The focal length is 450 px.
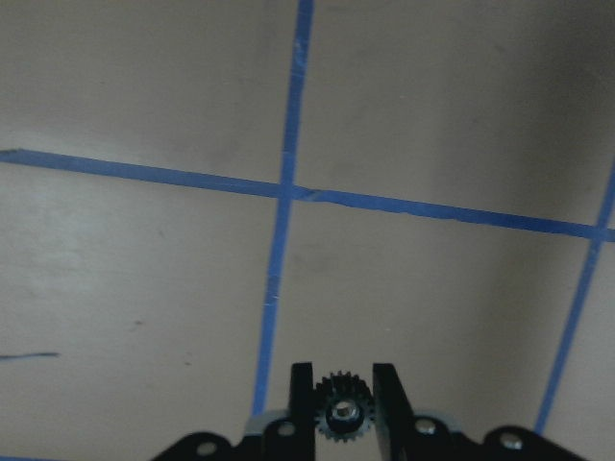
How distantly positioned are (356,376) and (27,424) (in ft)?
1.034

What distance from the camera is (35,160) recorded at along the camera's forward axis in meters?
0.291

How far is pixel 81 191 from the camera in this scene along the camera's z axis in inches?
11.76

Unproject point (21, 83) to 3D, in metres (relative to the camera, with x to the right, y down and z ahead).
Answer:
(-0.181, -0.093, 0.279)

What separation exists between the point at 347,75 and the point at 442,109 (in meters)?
0.069

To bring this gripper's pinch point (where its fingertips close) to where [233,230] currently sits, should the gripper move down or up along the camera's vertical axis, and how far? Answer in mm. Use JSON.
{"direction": "up", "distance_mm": 58}

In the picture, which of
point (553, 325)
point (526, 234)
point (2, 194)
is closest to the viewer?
point (2, 194)

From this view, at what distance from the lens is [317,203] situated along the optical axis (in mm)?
314

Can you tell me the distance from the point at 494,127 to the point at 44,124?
11.78 inches

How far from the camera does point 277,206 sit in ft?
1.024

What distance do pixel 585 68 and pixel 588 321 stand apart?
0.194 m

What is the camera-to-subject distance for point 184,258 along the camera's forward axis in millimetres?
316

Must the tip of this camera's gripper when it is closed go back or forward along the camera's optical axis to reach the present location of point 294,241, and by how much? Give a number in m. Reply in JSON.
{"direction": "forward", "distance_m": 0.160}

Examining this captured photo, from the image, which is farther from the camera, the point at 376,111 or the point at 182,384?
the point at 182,384

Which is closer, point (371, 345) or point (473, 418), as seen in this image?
point (371, 345)

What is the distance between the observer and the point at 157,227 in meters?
0.309

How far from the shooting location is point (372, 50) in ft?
0.953

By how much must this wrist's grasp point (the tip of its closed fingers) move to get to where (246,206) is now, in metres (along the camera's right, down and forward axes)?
(-0.056, -0.074, 0.150)

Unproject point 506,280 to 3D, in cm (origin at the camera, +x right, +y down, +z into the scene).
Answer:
(15.1, 3.9, 34.1)

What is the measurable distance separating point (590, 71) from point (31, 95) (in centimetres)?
37.0

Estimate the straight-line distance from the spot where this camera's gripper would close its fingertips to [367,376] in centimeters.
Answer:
20.5

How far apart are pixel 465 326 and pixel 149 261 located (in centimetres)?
24.3

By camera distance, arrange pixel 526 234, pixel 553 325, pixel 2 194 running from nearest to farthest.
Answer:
pixel 2 194 → pixel 526 234 → pixel 553 325

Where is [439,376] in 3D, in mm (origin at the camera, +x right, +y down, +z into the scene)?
(104, 117, 359)

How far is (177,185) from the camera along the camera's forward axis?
0.994 ft

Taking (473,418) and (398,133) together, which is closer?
(398,133)

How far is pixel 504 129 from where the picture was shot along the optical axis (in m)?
0.311
